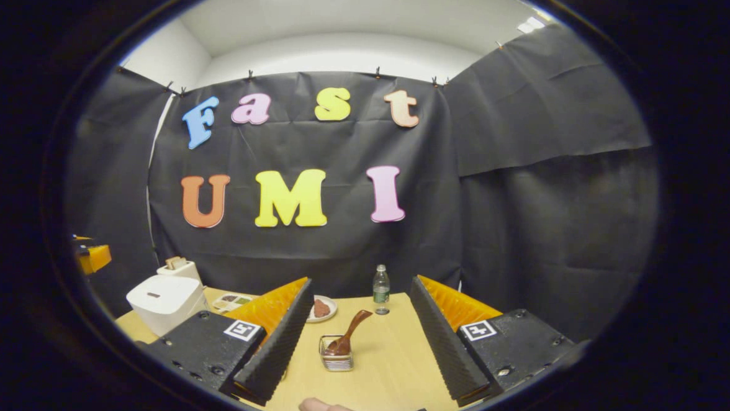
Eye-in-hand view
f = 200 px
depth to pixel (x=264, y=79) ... 84 cm.
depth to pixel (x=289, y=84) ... 88 cm.
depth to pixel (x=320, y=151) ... 94 cm.
